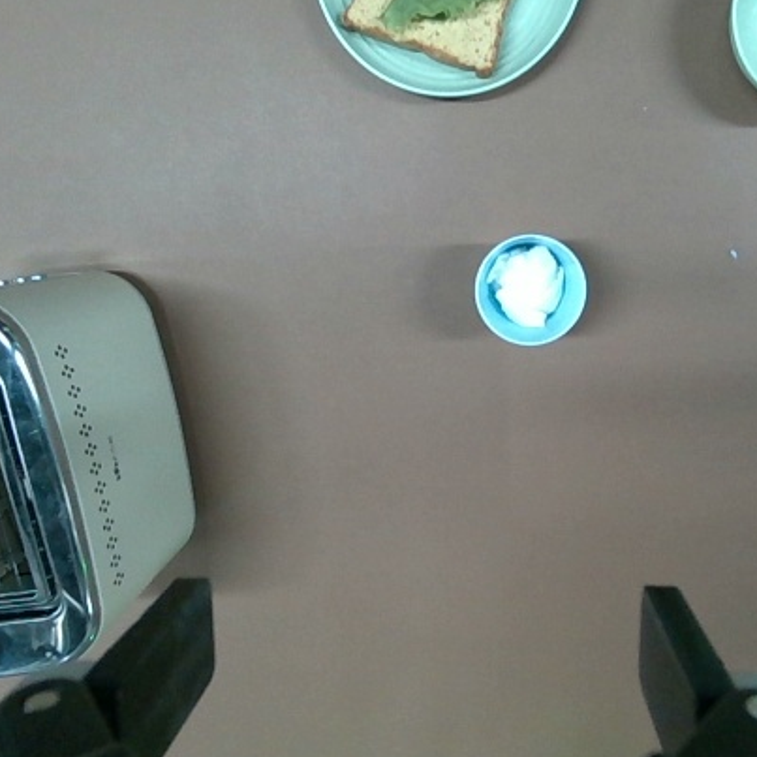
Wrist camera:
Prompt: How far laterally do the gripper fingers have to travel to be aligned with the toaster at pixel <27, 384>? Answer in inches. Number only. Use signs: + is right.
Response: -10.1

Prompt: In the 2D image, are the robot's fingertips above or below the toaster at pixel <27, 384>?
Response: below

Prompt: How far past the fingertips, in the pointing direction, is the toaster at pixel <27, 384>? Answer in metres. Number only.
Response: 0.268

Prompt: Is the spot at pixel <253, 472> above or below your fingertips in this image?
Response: above

